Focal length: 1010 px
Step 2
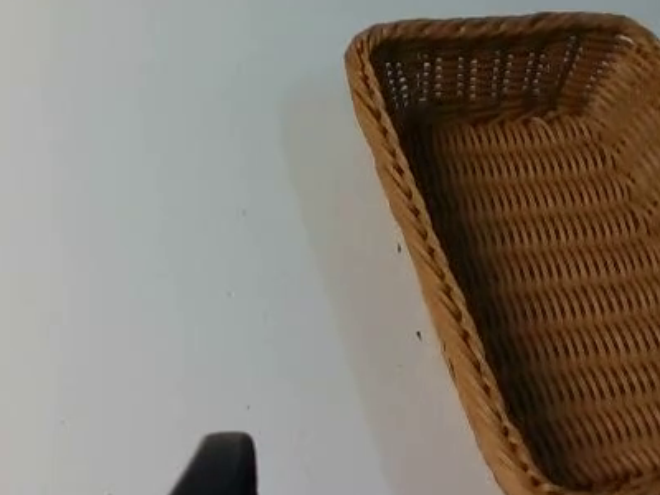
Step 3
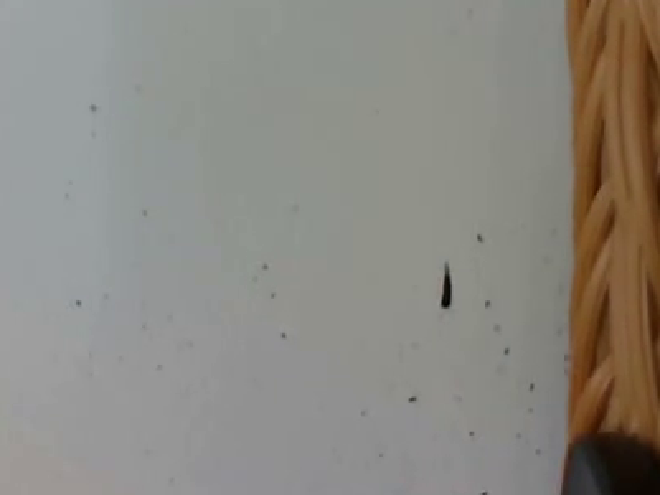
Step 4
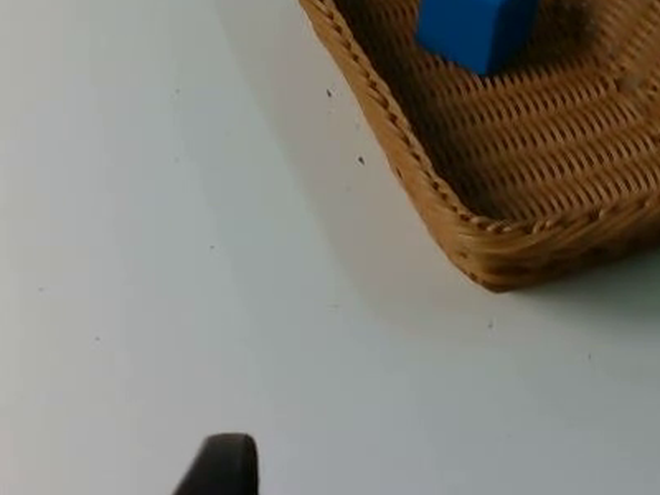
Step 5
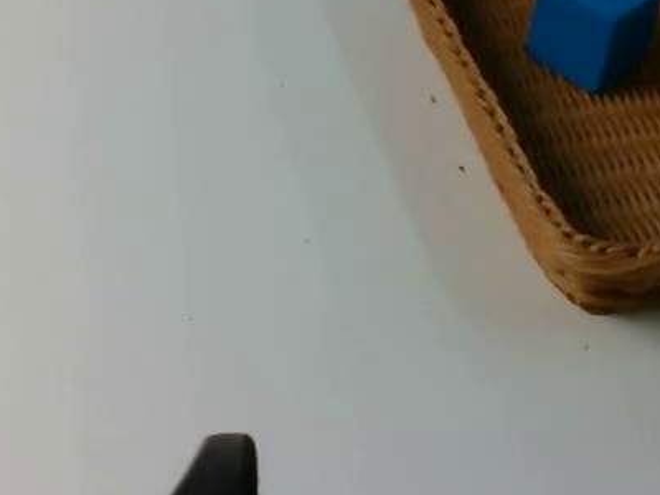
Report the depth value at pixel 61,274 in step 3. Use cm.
12.6cm
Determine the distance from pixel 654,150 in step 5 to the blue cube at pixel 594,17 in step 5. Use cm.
7.8cm
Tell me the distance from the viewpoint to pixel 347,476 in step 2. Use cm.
46.5cm
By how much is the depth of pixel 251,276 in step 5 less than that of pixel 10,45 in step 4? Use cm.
10.2cm
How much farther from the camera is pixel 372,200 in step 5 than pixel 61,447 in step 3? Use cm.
40.2cm
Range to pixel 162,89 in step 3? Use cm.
13.1cm
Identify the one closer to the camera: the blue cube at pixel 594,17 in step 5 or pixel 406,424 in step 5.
pixel 406,424 in step 5
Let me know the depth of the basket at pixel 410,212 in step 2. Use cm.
48.5cm
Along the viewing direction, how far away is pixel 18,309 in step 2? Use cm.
48.8cm
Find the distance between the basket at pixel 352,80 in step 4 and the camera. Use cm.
50.8cm
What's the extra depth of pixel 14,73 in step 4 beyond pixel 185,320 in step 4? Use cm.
10.5cm
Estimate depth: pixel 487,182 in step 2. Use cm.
58.0cm
